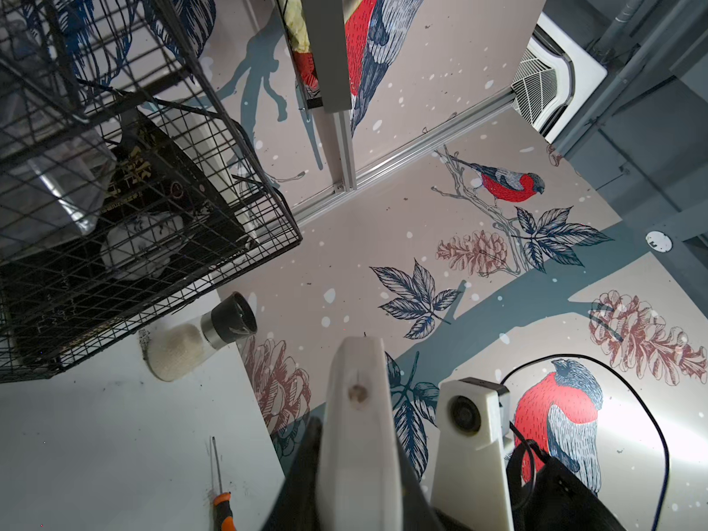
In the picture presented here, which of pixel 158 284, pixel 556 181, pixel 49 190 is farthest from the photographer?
pixel 556 181

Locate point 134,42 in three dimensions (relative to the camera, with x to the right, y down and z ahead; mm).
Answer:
(-269, -255, 353)

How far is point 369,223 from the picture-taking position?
31.31 inches

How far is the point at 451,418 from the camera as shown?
20.2 centimetres

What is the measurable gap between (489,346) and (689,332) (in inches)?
16.40

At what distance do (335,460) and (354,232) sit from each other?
2.431ft

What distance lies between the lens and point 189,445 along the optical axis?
0.39 meters

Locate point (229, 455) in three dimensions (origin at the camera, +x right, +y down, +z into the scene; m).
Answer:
(-0.190, 0.270, 0.455)

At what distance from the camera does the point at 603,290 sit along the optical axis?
69.7 cm

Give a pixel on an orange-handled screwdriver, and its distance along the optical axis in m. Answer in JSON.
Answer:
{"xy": [221, 497], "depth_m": 0.378}

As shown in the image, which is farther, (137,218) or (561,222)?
(561,222)

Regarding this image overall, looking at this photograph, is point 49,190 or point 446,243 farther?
point 446,243

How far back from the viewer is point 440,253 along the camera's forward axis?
75.6cm

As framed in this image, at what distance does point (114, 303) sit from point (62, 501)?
0.14 m

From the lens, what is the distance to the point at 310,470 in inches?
2.91

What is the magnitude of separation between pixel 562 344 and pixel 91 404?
0.82 m

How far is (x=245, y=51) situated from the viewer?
42.8 cm

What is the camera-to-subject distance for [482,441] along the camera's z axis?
7.36 inches
